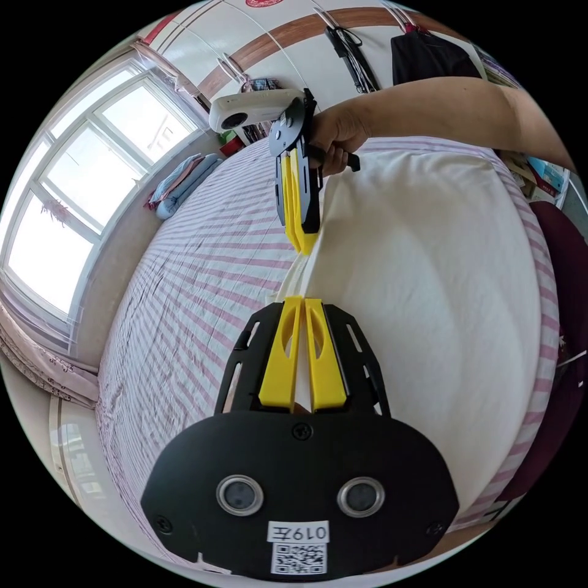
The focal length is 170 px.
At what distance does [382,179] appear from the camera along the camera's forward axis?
0.366m

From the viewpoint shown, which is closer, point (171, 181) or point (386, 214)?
point (386, 214)

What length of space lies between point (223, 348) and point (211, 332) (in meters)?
0.072

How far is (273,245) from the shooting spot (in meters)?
0.467

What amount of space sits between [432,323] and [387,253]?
5.80 inches

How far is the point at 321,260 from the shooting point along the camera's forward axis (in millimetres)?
335

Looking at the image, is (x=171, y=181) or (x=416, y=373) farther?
(x=171, y=181)

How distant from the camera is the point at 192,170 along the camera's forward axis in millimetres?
1508

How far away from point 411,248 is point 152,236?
2834 mm

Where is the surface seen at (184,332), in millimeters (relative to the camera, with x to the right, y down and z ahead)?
(-385, 112, 510)

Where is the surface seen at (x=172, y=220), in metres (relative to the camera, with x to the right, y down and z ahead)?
(-1.325, -0.845, 1.440)

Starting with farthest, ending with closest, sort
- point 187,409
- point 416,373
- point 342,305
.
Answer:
point 187,409 → point 342,305 → point 416,373

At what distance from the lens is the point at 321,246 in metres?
0.349

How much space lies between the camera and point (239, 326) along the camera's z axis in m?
0.388

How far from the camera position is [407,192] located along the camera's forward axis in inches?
12.44

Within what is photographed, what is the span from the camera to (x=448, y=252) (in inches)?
9.07

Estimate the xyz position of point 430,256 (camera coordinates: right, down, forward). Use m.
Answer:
(0.237, -0.076, 0.246)

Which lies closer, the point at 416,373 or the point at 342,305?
the point at 416,373

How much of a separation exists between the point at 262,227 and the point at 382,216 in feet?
1.236

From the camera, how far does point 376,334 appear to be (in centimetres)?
24.3

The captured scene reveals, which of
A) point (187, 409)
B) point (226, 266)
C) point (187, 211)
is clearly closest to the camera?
point (187, 409)

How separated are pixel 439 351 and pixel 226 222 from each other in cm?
84.7

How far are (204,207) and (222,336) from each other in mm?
1052
